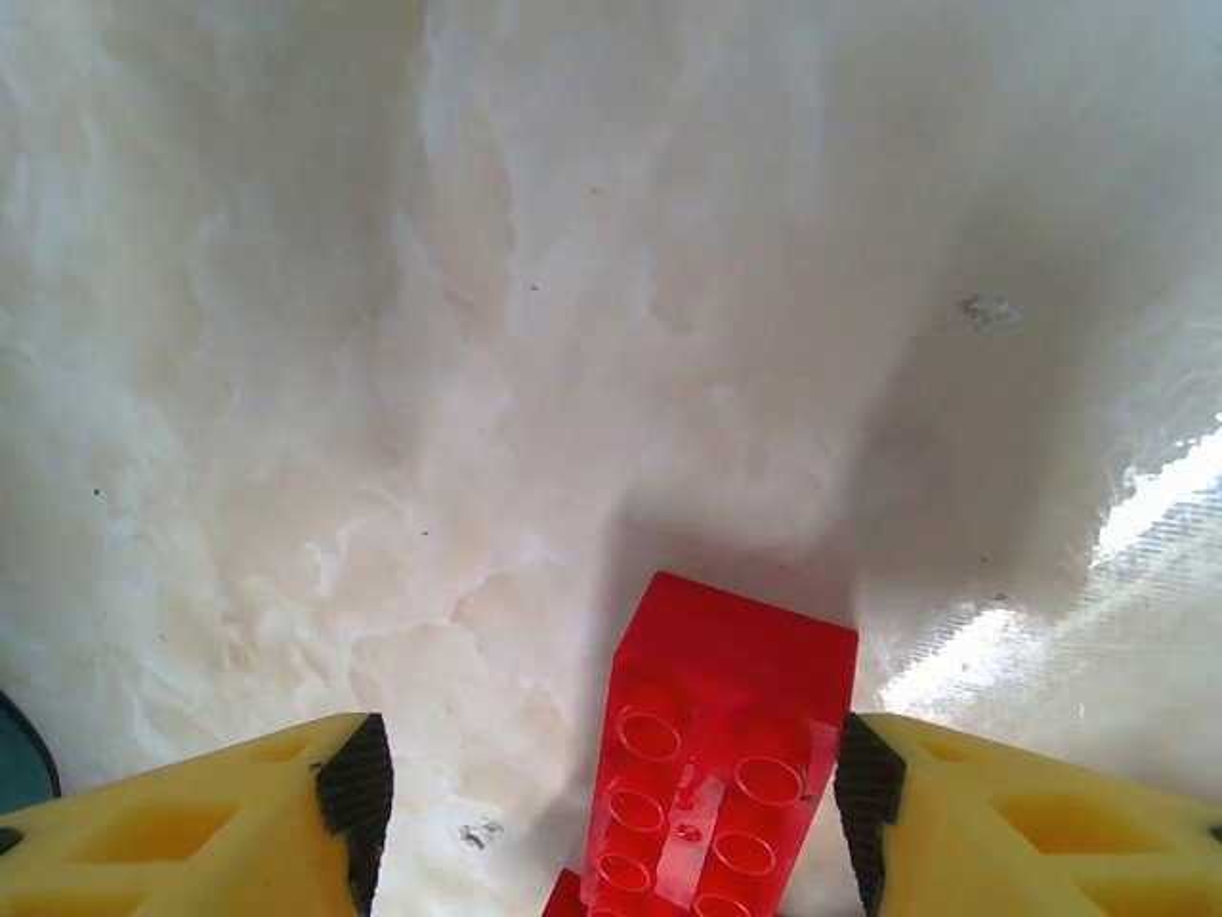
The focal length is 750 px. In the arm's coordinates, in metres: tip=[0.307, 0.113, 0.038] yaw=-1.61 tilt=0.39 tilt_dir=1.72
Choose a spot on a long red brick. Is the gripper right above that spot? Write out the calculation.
Long red brick: pixel (736, 765)
Spot straight below the gripper: (644, 691)
Gap right in the image ≈ 0.014 m
Gap up in the image ≈ -0.004 m
Image right, in the arm's axes = (cos(yaw), sin(yaw)) = (cos(-1.61), sin(-1.61)) = (-0.039, -0.999)
Image up, in the arm's axes = (-sin(yaw), cos(yaw)) = (0.999, -0.039)
Move = gap right × image right + gap up × image up = 0.014 × (-0.039, -0.999) + (-0.004) × (0.999, -0.039) = (-0.005, -0.014) m
New position = tip + move = (0.307, 0.113) + (-0.005, -0.014) = (0.302, 0.099) m
Length of the move = √((-0.005)² + (-0.014)²) = 0.015 m
Lined up (within 0.02 m)? 0.015 < 0.02, so yes
